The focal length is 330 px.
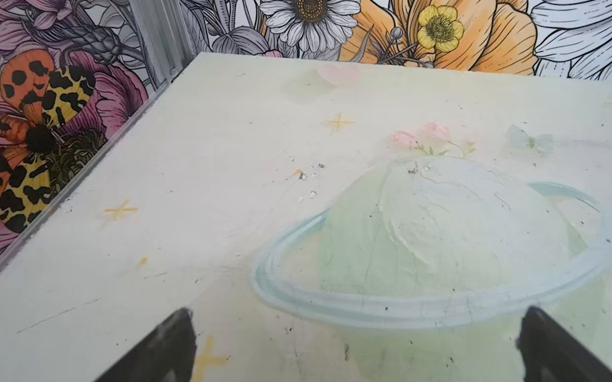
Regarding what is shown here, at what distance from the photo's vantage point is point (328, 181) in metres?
0.290

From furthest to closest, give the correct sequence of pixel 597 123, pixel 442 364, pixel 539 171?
1. pixel 597 123
2. pixel 539 171
3. pixel 442 364

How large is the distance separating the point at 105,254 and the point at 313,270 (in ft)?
0.478

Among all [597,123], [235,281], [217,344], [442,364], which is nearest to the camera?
[442,364]

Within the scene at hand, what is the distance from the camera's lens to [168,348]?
0.095 m

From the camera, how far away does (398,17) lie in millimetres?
376

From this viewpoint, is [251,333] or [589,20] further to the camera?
[589,20]

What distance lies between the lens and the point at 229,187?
0.296 m

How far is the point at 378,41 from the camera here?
0.401 metres

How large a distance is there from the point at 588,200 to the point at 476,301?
0.145 meters

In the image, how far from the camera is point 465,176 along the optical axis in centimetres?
27.8

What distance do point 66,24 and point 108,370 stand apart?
366mm

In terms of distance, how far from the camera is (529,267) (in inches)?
8.63

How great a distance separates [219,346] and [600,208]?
300 mm

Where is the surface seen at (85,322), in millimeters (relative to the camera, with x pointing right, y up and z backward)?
(-128, -70, -235)

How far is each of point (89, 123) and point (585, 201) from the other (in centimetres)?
48.3

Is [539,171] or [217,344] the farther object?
[539,171]

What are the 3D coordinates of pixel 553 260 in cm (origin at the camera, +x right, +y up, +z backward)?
(17.7, -4.7, -21.9)

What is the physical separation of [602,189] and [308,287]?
0.262 meters

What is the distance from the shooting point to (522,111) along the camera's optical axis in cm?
33.2

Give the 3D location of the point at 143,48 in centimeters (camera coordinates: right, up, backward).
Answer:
(-19.8, 16.8, -43.3)

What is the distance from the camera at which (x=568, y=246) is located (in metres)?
0.225

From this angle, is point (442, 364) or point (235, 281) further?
point (235, 281)
